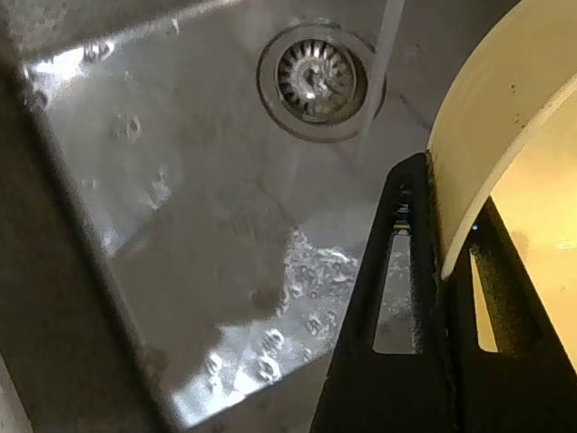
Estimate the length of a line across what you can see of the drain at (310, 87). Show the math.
True size ≈ 11.4 cm
Edges: (304, 138), (320, 22)
Apparent size = √((320 − 304)² + (138 − 22)²) = 117 px
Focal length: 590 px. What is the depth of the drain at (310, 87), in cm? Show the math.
Distance = focal length × true size ÷ apparent size = 590 × 11.4 ÷ 117 = 57.5 cm
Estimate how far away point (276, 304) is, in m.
0.491
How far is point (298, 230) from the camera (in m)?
0.510
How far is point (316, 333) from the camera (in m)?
0.487
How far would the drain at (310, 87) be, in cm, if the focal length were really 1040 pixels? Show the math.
Distance = focal length × true size ÷ apparent size = 1040 × 11.4 ÷ 117 = 101.3 cm
